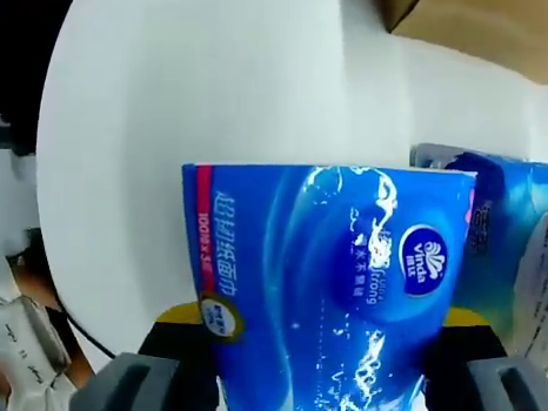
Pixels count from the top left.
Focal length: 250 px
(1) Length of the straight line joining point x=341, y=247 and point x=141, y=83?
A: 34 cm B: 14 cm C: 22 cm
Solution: B
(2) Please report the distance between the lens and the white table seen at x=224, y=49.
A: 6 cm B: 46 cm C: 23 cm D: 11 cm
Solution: D
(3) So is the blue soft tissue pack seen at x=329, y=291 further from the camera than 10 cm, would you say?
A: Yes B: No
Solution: B
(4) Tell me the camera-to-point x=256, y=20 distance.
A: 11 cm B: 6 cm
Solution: A
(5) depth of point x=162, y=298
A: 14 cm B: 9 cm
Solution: A
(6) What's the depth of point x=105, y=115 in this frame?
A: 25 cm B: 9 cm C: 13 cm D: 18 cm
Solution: C
